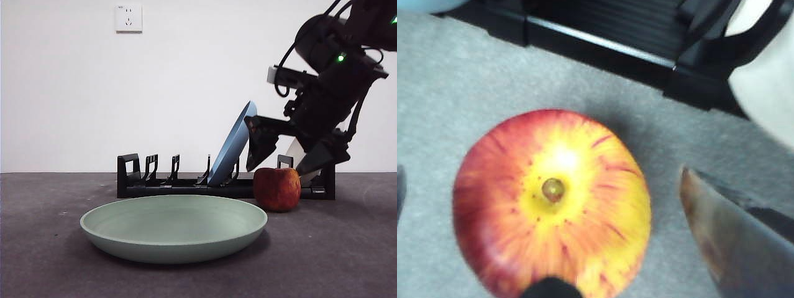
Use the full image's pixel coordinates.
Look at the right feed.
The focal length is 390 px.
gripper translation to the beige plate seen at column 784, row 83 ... 9 cm right, 2 cm up, 3 cm forward
